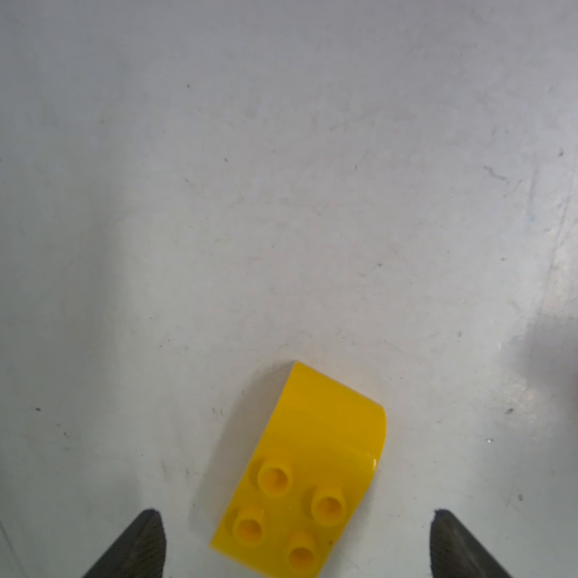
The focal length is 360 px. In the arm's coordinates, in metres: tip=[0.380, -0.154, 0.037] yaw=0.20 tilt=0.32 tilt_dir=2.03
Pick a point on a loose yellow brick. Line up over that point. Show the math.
Loose yellow brick: at (302, 483)
Where the gripper would land: (292, 523)
Error right in the image: about 0.002 m
Error up in the image: about 0.011 m
Image right, in the arm's axes = (cos(yaw), sin(yaw)) = (cos(0.20), sin(0.20)) = (0.980, 0.199)
Image up, in the arm's axes = (-sin(yaw), cos(yaw)) = (-0.199, 0.980)
Move = error right * image right + error up * image up = 0.002 * (0.980, 0.199) + 0.011 * (-0.199, 0.980) = (0.000, 0.011) m
Goal = tip + move = (0.380, -0.154) + (0.000, 0.011) = (0.380, -0.143) m
Length of the move = sqrt(0.000^2 + 0.011^2) = 0.011 m
Lined up already (within 0.02 m)? 0.011 < 0.02, so yes
